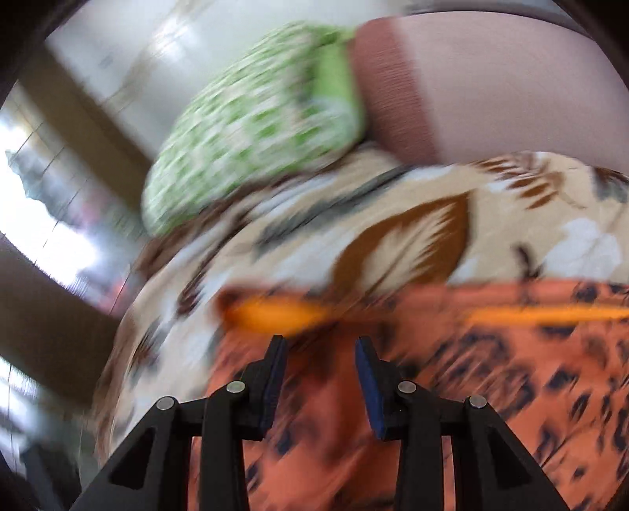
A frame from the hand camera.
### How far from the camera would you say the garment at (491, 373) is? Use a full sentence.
The camera sees the garment at (491, 373) at a depth of 0.109 metres.

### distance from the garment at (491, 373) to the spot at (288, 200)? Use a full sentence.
Going straight from the garment at (491, 373) to the spot at (288, 200) covers 0.270 metres.

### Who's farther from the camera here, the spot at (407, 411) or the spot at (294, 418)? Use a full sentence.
Comparing the spot at (294, 418) and the spot at (407, 411), the more distant object is the spot at (294, 418).

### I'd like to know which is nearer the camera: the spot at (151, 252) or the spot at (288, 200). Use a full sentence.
Between the spot at (151, 252) and the spot at (288, 200), the one more in the foreground is the spot at (288, 200).

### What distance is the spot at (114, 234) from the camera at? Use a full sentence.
The spot at (114, 234) sits 0.634 metres from the camera.

